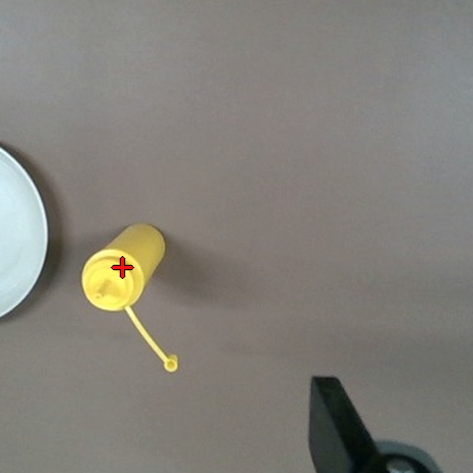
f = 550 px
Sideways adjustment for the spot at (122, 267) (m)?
left 0.036
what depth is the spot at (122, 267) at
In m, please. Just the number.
0.404
